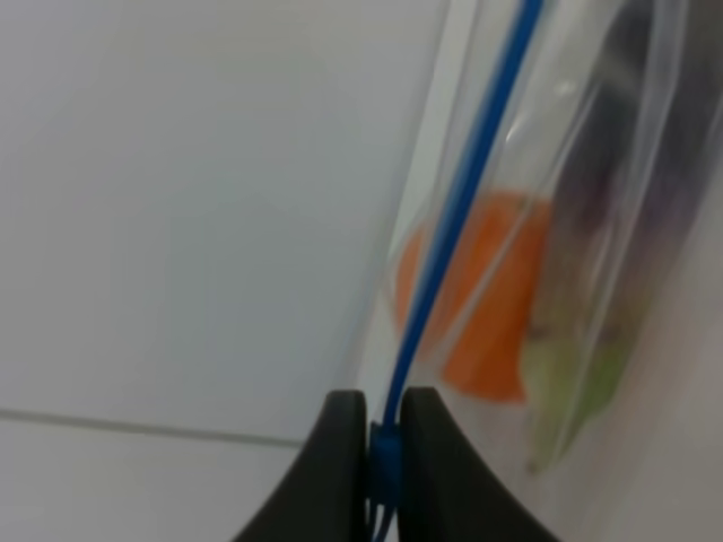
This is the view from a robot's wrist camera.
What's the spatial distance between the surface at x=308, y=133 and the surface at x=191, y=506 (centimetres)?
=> Approximately 23.0 cm.
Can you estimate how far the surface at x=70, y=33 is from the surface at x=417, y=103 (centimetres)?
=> Approximately 20.9 cm.
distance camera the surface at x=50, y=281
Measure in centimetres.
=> Approximately 37.1 cm.
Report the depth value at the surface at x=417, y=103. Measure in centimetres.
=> Approximately 45.2 cm.
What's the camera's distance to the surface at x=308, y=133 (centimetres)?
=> Approximately 42.5 cm.
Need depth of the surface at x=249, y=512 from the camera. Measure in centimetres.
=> Approximately 40.2 cm.
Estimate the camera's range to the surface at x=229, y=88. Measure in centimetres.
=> Approximately 40.6 cm.
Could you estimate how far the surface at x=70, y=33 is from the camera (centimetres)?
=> Approximately 37.2 cm.
